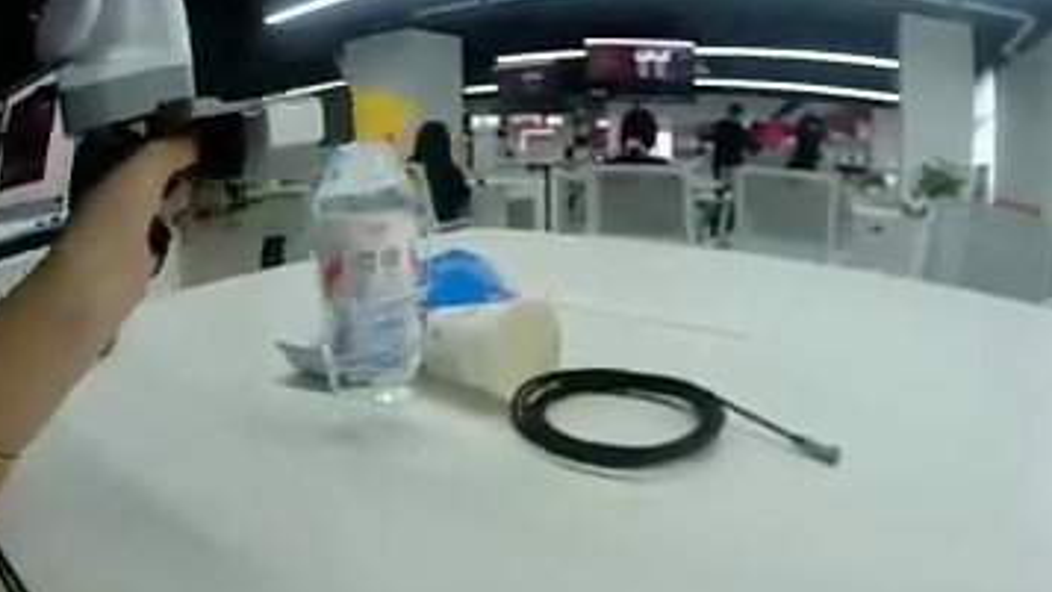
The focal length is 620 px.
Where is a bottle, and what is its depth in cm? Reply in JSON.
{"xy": [366, 251], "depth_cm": 33.6}
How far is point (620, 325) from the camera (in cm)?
61.1
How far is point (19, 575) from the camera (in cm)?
23.5
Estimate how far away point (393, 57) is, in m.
5.25
